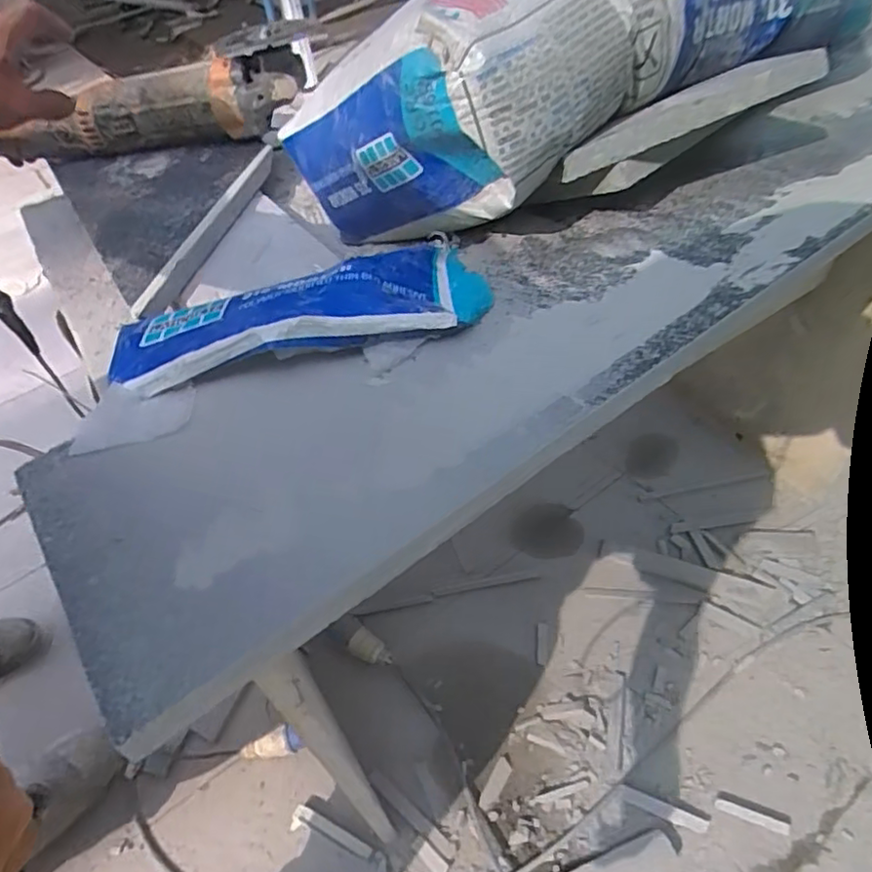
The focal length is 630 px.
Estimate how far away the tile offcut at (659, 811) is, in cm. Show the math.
Edge pixels: (619, 792), (708, 829)
True span ≈ 13.6 cm
Span in the image = √((708 − 619)² + (829 − 792)²) = 96 px
Depth = focal length × true span / span in the image = 630 × 13.6 / 96 = 89.2 cm
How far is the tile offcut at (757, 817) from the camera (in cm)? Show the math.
Edge pixels: (714, 802), (790, 831)
True span ≈ 11.2 cm
Span in the image = √((790 − 714)² + (831 − 802)²) = 81 px
Depth = focal length × true span / span in the image = 630 × 11.2 / 81 = 87.1 cm
